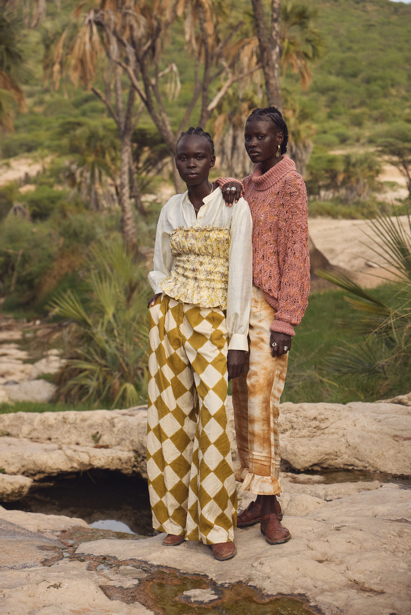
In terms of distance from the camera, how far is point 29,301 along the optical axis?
1595cm

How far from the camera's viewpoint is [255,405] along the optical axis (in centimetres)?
268

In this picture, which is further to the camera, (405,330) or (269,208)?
(405,330)

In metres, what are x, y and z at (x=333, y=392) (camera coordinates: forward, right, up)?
(5.66, 1.29, -0.86)

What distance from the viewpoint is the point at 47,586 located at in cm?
223

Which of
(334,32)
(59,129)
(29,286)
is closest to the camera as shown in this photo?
(29,286)

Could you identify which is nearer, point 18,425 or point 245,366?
point 245,366

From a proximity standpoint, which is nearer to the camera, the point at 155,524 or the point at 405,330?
the point at 155,524

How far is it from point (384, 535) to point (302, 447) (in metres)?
1.50

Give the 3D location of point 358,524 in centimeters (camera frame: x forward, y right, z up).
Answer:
(263, 72, -102)

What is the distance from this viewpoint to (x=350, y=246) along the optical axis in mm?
10742

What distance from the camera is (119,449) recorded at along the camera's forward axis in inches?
181

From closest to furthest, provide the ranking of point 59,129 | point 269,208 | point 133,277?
point 269,208 → point 133,277 → point 59,129

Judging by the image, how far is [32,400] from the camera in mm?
8047

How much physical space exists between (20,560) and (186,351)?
4.13ft

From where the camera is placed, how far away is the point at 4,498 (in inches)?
168

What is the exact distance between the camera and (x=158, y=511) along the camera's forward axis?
2.84 metres

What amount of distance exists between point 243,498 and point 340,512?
0.87 metres

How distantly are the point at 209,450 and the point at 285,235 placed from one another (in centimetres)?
109

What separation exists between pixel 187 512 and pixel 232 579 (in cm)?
53

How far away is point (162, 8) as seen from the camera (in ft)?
41.0

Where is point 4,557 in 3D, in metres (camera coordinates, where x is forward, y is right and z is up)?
(2.64, -0.95, -1.19)

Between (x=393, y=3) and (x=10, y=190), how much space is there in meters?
51.8
